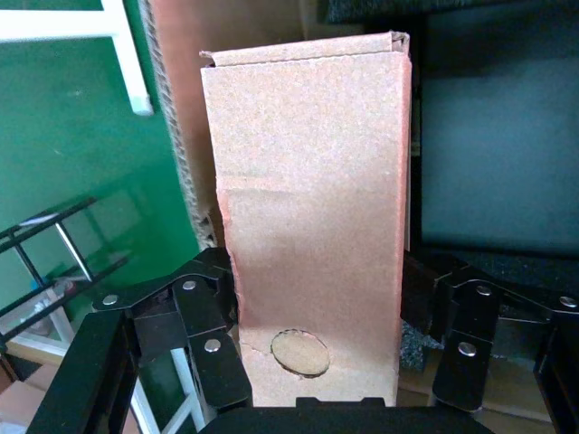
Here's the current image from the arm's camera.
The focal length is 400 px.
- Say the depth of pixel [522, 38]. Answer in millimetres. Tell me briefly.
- Pixel [522, 38] sits 297 mm from the camera.
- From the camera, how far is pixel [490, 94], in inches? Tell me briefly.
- Pixel [490, 94] lies at roughly 12.6 in from the camera.
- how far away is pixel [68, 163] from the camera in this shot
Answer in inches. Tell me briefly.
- Pixel [68, 163] appears at a camera distance of 45.9 in.
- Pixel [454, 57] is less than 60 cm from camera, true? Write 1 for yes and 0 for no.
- 1
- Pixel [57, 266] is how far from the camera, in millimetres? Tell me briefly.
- From where the picture was taken, pixel [57, 266] is about 1459 mm away.
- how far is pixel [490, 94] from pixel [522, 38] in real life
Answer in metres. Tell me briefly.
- The real-world distance between pixel [522, 38] and pixel [490, 94] is approximately 0.044 m.
